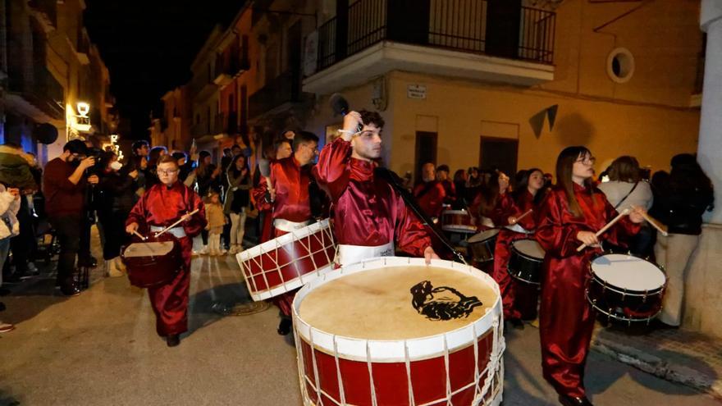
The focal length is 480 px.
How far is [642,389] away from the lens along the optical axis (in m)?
3.87

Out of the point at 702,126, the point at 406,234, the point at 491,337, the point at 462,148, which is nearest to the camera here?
the point at 491,337

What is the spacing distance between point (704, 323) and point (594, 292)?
8.28 ft

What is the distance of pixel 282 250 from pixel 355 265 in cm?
140

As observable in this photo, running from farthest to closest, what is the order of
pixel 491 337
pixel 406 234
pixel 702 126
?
1. pixel 702 126
2. pixel 406 234
3. pixel 491 337

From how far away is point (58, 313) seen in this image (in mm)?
5559

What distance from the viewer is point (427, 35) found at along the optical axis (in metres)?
11.3

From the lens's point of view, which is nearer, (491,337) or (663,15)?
(491,337)

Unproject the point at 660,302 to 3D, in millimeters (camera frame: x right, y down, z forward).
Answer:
(2057, 683, 3320)

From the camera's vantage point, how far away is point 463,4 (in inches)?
461

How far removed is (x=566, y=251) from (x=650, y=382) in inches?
67.1

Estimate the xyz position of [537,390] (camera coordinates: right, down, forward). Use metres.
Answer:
(1.39, 1.47, 3.78)

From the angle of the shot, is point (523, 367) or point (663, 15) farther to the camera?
point (663, 15)

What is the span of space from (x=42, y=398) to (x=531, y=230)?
4.56 meters

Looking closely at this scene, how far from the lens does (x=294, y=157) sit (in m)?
4.98

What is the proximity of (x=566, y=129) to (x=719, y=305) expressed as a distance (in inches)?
353

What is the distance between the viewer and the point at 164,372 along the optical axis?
397 centimetres

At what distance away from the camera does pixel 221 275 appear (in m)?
7.67

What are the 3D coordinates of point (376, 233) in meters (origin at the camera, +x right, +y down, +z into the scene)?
(0.11, 0.20, 3.22)

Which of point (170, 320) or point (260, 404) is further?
point (170, 320)

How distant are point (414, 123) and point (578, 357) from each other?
336 inches

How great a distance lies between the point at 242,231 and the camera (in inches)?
395

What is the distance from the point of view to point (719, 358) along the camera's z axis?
14.1 ft
